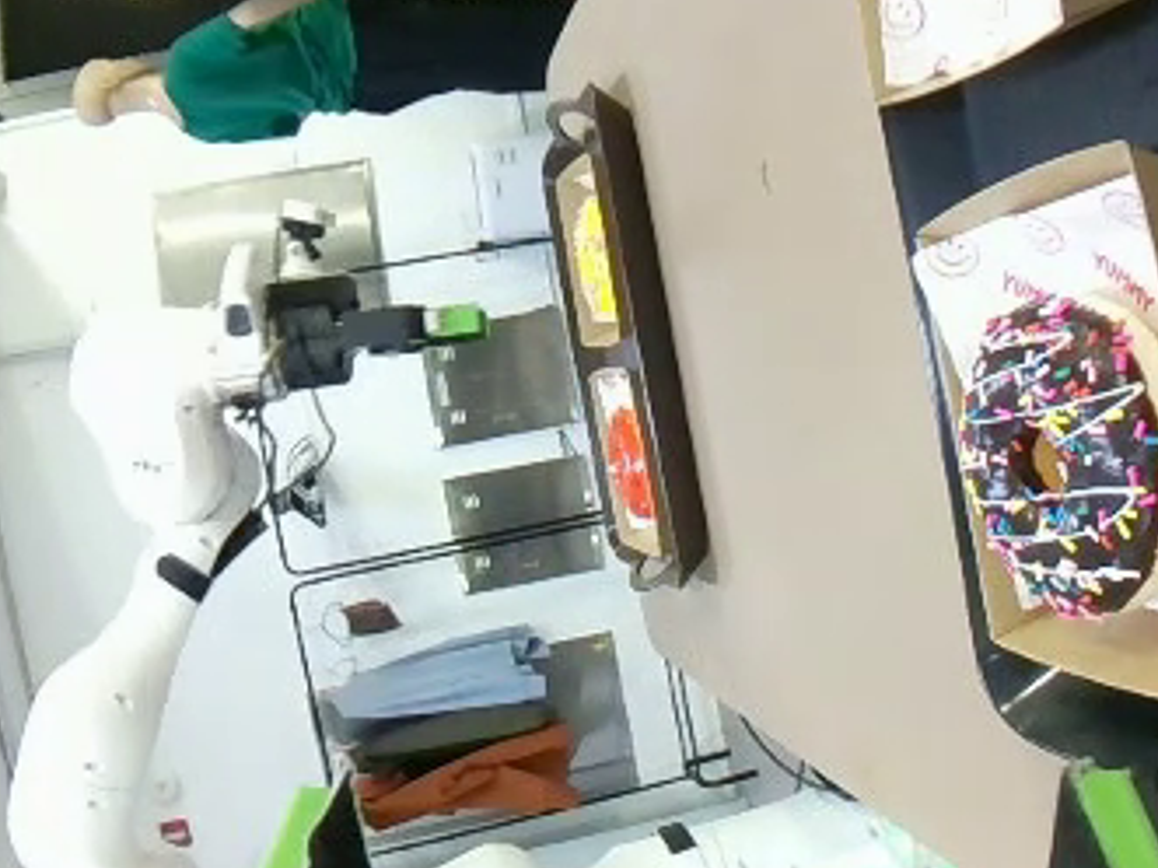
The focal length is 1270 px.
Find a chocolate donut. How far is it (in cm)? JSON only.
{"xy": [1065, 449], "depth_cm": 34.0}
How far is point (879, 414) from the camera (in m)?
0.571
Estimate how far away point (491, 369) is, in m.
4.626
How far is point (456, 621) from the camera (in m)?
4.557
